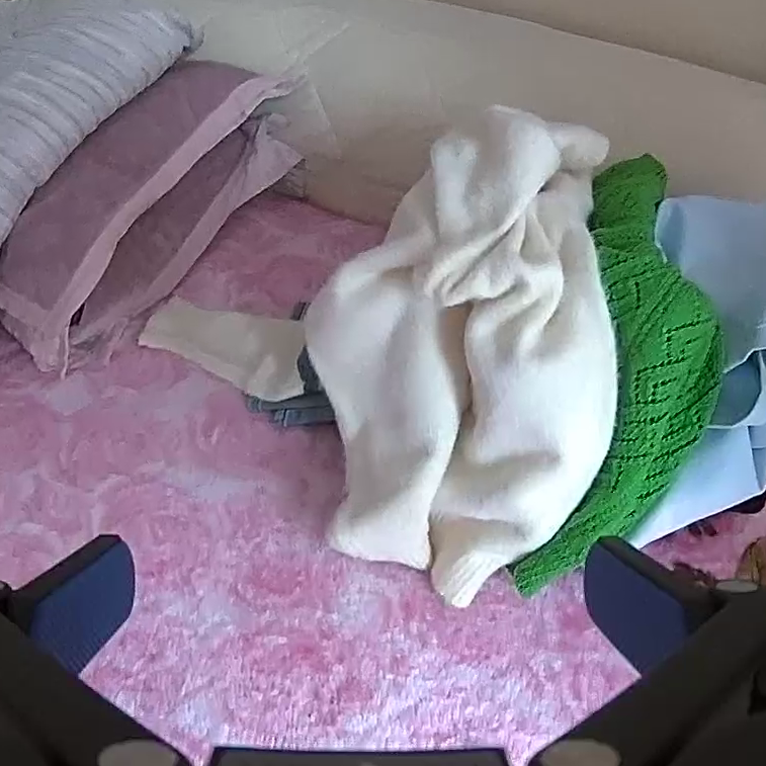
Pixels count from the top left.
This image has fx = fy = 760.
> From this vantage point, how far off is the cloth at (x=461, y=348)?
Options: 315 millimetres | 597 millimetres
597 millimetres
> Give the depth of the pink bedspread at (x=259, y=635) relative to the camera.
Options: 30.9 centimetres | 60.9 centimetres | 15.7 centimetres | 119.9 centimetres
60.9 centimetres
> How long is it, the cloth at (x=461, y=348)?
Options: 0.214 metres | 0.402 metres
0.402 metres
